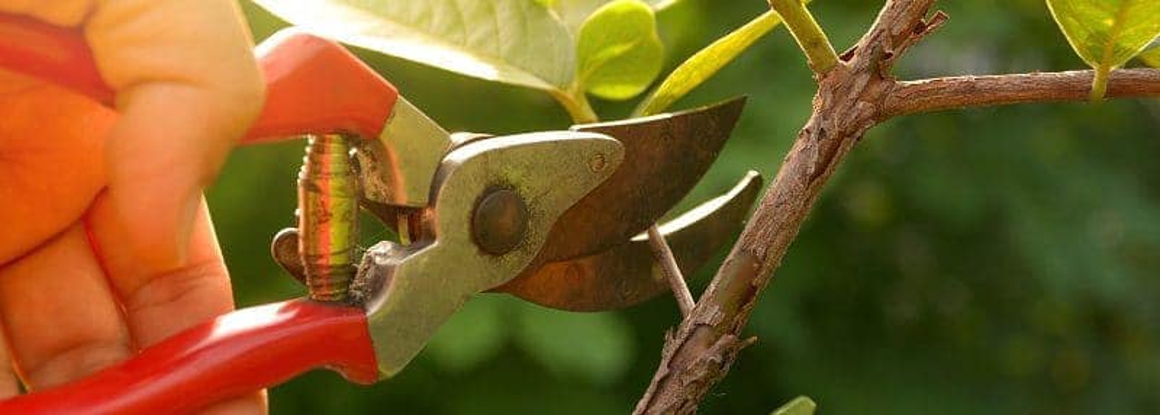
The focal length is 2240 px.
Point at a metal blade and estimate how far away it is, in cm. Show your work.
Position in the image: (638, 261)
Opposite edges: (499, 290), (760, 189)
Size in pixels = √((760 − 499)² + (290 − 189)²) = 280 px
Actual size ≈ 5.3 cm
Depth = focal length × actual size ÷ size in pixels = 2240 × 5.3 ÷ 280 = 42.4 cm
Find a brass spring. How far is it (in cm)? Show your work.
Position in the image: (328, 218)
Opposite edges: (326, 135), (328, 301)
Size in pixels = √((328 − 326)² + (301 − 135)²) = 166 px
Actual size ≈ 2.8 cm
Depth = focal length × actual size ÷ size in pixels = 2240 × 2.8 ÷ 166 = 37.8 cm
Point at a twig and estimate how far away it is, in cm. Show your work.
Position in the image: (670, 270)
Opposite edges: (651, 227), (688, 315)
Size in pixels = √((688 − 651)² + (315 − 227)²) = 95 px
Actual size ≈ 1.8 cm
Depth = focal length × actual size ÷ size in pixels = 2240 × 1.8 ÷ 95 = 42.4 cm
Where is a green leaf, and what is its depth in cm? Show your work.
Position in the image: (706, 64)
Opposite edges: (635, 115), (776, 13)
Size in pixels = √((776 − 635)² + (115 − 13)²) = 174 px
Actual size ≈ 3.2 cm
Depth = focal length × actual size ÷ size in pixels = 2240 × 3.2 ÷ 174 = 41.2 cm
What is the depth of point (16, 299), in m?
0.412
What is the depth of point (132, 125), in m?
0.326
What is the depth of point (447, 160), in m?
0.378
